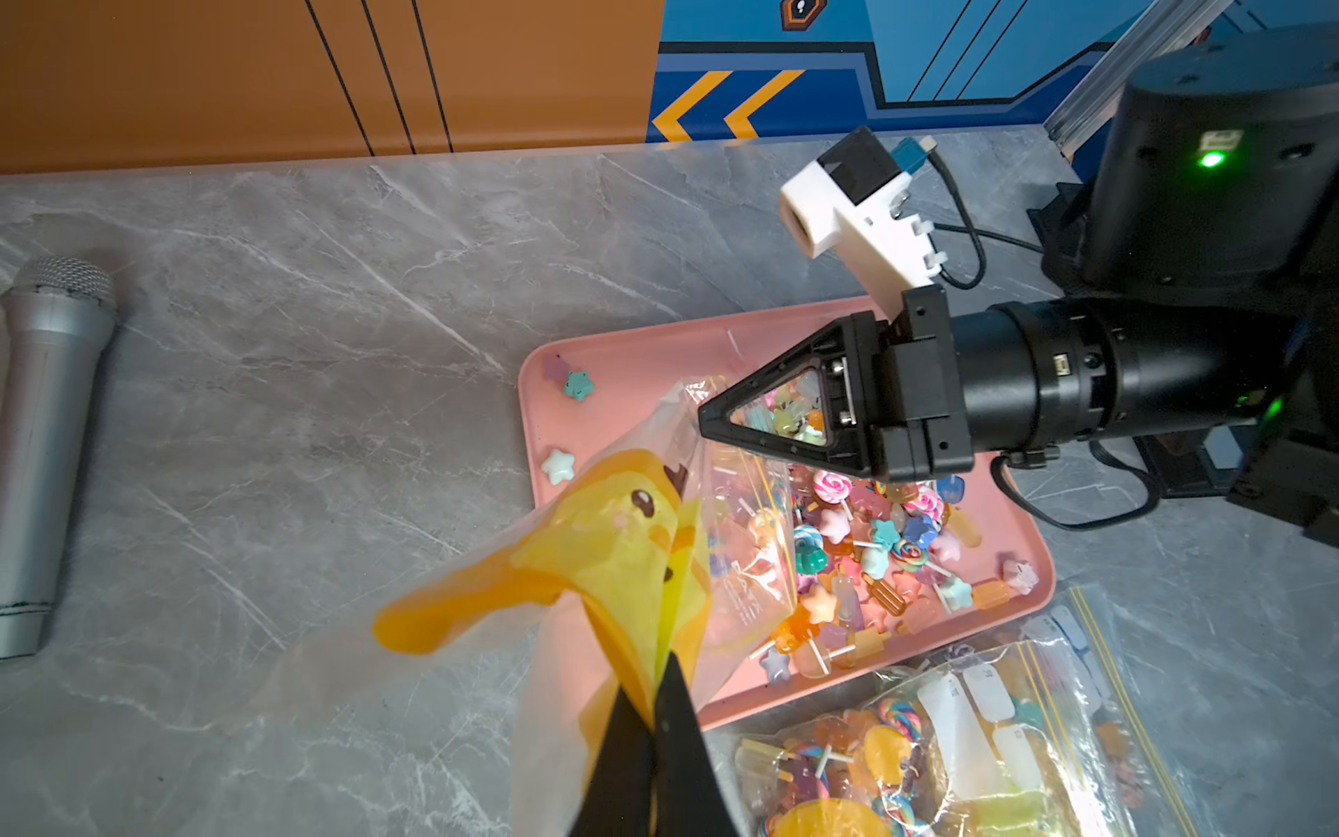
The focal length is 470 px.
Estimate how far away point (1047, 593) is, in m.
0.356
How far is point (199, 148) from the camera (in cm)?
41.1
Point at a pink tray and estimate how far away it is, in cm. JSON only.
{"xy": [639, 361], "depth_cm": 38.6}
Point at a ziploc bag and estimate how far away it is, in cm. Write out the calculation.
Position in the image: (969, 751)
Edge pixels: (770, 738), (1097, 738)
Span in the image = 1097 - 770 = 327 px
Real span ≈ 18.7 cm
Distance = focal length · real span / span in the image = 470 · 18.7 / 327 = 26.9 cm
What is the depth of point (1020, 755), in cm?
26.9
